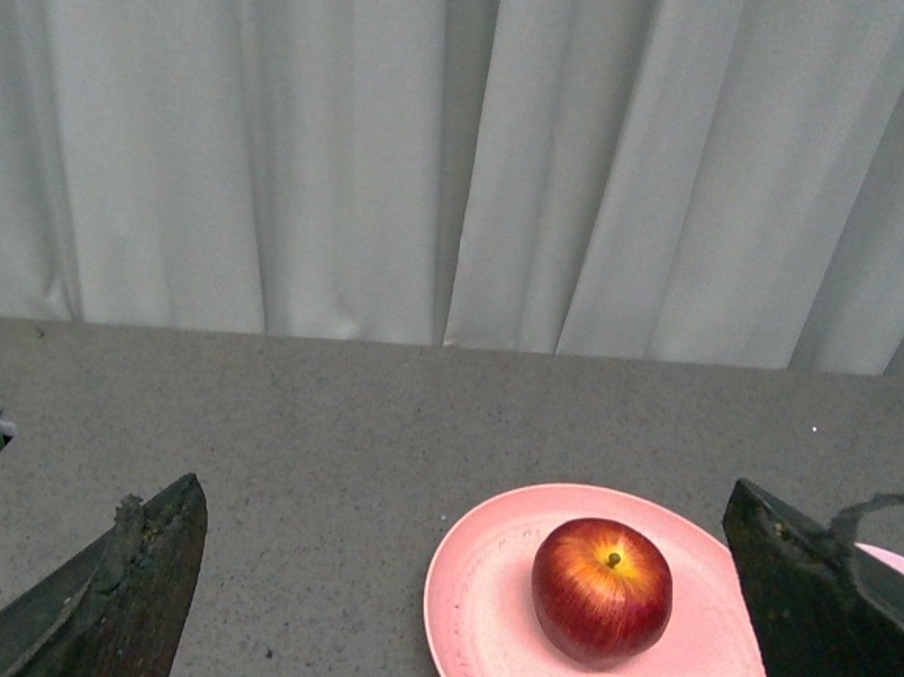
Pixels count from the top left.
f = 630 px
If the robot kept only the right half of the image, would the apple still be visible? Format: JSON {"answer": "yes"}
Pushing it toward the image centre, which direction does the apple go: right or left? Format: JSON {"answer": "left"}
